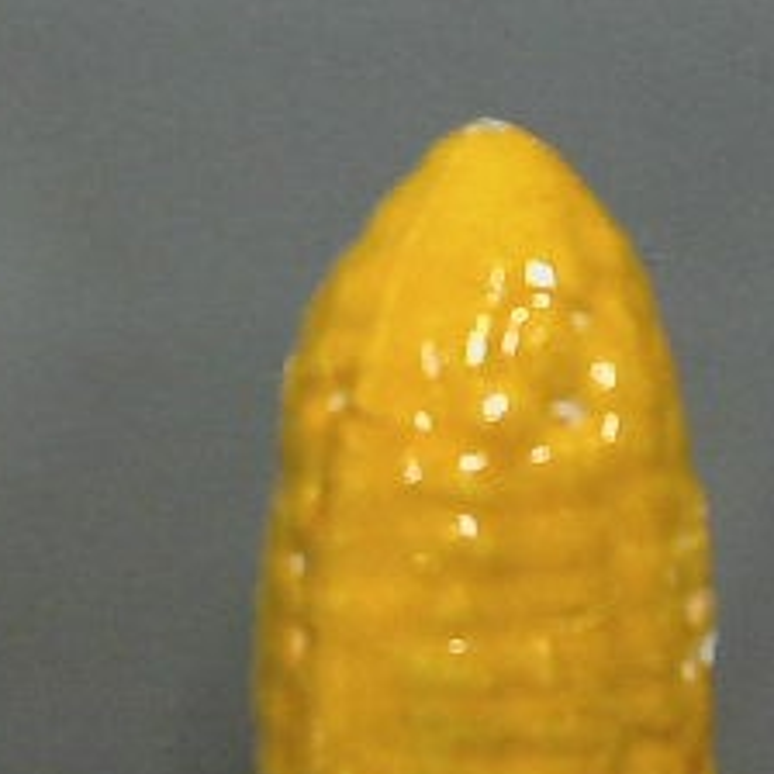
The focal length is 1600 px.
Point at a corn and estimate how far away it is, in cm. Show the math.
Location: (488, 602)
Edge pixels: (264, 562), (707, 554)
Span in pixels = sqrt((707 - 264)^2 + (562 - 554)^2) = 443 px
Real span: about 3.9 cm
Depth = focal length * real span / span in pixels = 1600 * 3.9 / 443 = 14.1 cm
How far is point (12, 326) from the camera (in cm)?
32.1
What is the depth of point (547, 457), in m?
0.132
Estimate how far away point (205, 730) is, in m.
0.317
